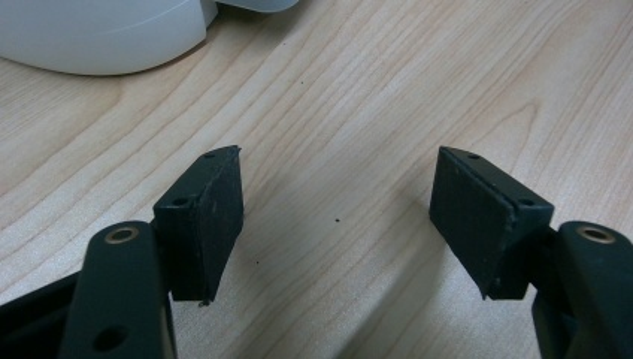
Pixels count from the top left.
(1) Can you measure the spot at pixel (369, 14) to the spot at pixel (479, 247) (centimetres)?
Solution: approx. 11.9 cm
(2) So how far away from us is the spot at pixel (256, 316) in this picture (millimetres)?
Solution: approx. 91 mm
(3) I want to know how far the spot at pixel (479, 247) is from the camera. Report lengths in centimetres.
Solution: approx. 6.8 cm
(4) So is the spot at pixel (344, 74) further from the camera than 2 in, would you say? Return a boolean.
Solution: true
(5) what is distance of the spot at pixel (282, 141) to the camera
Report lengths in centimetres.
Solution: approx. 11.6 cm
